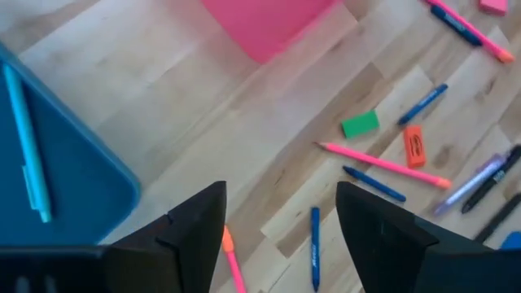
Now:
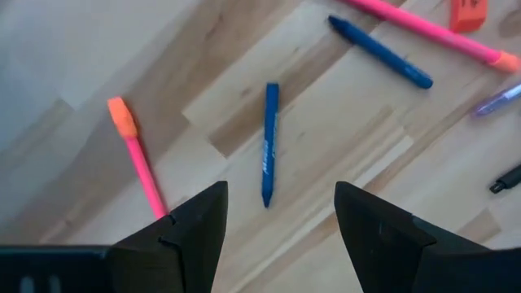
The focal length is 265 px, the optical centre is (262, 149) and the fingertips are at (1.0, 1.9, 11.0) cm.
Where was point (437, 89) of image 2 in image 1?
[409, 201]
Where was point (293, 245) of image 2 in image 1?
out of view
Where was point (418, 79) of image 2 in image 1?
[397, 196]
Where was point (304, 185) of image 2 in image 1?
[339, 273]
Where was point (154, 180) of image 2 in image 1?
[241, 278]
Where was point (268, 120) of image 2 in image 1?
[314, 229]
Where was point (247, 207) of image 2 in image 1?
out of view
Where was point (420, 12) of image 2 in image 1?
[390, 160]
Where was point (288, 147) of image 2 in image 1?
[326, 247]
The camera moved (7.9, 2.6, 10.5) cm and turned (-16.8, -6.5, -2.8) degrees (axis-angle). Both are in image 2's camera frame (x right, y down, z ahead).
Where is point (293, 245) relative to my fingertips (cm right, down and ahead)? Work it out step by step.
Same point in image 1: out of view, so can't triangulate
Depth by eye ≈ 20.5 cm
Right of the camera = (x - centre x) · depth / focal length = (293 - 262) · 20.5 / 265 = 2.4 cm
Down from the camera = (y - centre y) · depth / focal length = (245 - 149) · 20.5 / 265 = 7.4 cm
Offset = (right, down, depth) - fingertips = (2.4, 7.4, 20.5) - (1.0, 1.9, 11.0) = (1.4, 5.5, 9.5) cm
Would closing now pinch that exact spot? no
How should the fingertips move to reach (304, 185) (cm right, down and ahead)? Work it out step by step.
Same point in image 1: (339, 273)
Lens distortion: small
Without the rotation = (339, 273) rotated by (16.8, 6.5, 2.8) degrees = (360, 194)
Parallax in x = 360 - 304 = 56 px
Pixels from centre = 360 - 262 = 98 px
Depth = (focal length · move right - pixels from centre · move ahead) / parallax = (265 · 7.9 - 98 · 10.5) / 56 = (2093.5 - 1029) / 56 = 1064.5 / 56 = 19.0 cm
Right of the camera = (x - centre x) · depth / focal length = (304 - 262) · 19.0 / 265 = 3.0 cm
Down from the camera = (y - centre y) · depth / focal length = (185 - 149) · 19.0 / 265 = 2.6 cm
Offset = (right, down, depth) - fingertips = (3.0, 2.6, 19.0) - (1.0, 1.9, 11.0) = (2.0, 0.7, 8.0) cm
Would closing now pinch that exact spot? no
